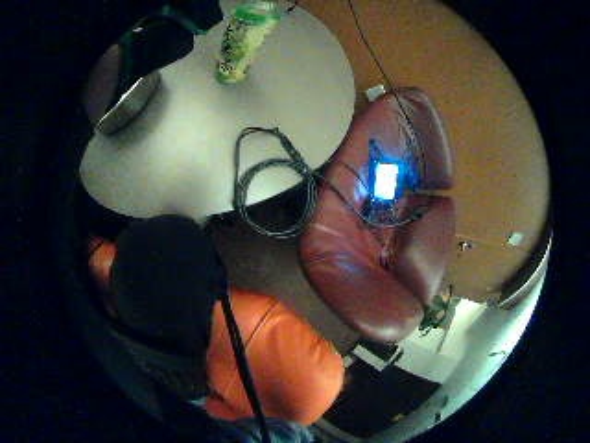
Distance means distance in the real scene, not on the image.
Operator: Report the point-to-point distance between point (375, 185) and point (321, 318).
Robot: ~103.5 cm.
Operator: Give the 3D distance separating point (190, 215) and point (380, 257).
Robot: ~68.5 cm.
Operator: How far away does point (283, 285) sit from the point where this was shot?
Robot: ~83.4 cm.
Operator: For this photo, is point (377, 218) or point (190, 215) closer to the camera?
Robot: Point (190, 215).
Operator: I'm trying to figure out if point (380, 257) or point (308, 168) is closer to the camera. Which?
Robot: Point (308, 168).
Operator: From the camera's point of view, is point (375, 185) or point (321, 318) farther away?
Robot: Point (321, 318).
